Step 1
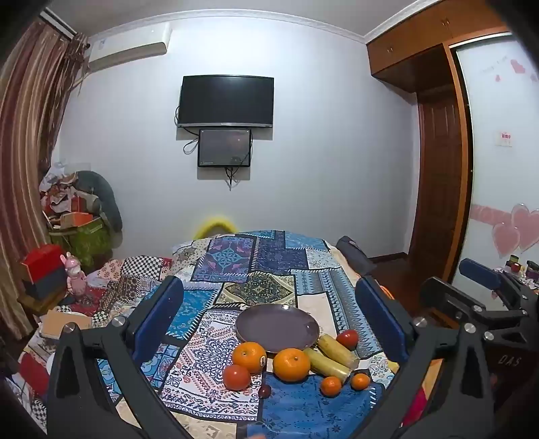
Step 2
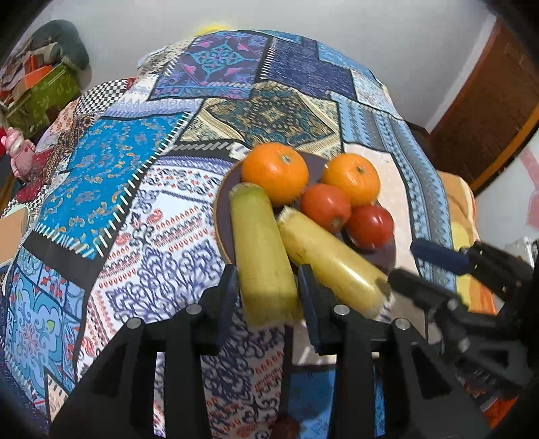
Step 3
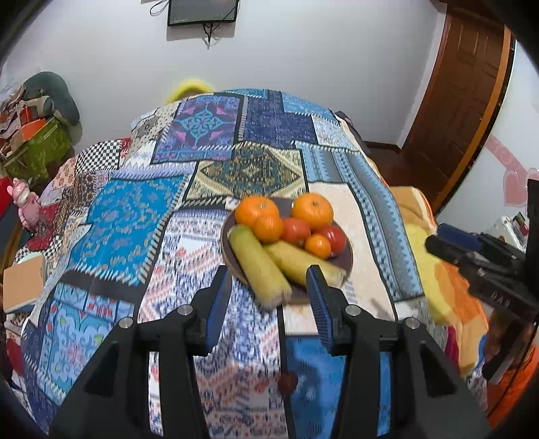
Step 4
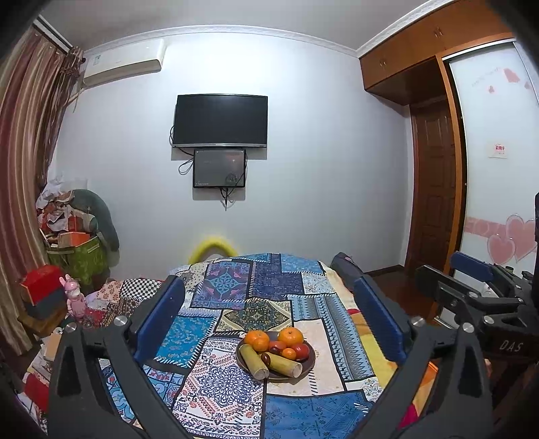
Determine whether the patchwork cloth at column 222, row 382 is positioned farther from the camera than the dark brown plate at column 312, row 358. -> Nope
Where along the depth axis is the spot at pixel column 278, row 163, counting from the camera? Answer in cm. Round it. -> 164 cm
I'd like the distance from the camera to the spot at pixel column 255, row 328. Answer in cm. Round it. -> 55 cm
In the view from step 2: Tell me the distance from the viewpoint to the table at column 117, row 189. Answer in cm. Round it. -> 18 cm
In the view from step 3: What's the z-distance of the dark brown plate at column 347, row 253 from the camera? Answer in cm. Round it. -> 30 cm
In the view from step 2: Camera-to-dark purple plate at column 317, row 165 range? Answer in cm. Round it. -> 24 cm
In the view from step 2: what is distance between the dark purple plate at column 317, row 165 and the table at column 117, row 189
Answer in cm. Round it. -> 23 cm
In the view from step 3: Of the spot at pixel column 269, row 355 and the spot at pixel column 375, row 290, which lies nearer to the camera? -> The spot at pixel column 269, row 355
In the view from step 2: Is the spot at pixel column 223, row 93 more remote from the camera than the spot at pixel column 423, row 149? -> Nope
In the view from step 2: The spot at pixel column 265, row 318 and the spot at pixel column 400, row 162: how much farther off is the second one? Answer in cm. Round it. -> 18 cm
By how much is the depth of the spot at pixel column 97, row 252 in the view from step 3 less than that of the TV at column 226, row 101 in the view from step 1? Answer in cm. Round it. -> 113 cm
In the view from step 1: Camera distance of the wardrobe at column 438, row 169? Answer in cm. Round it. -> 158 cm
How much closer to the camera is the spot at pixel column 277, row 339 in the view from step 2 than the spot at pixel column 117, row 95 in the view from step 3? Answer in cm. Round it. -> 75 cm
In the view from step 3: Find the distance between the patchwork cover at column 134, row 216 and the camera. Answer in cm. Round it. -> 30 cm
